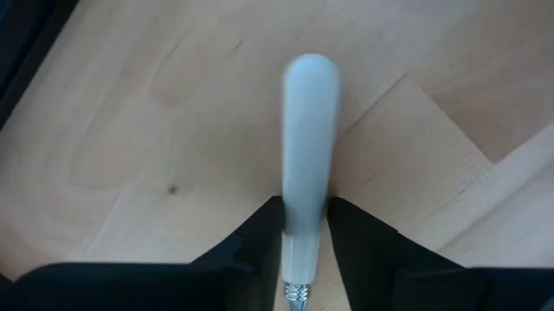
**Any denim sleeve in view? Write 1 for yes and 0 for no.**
0

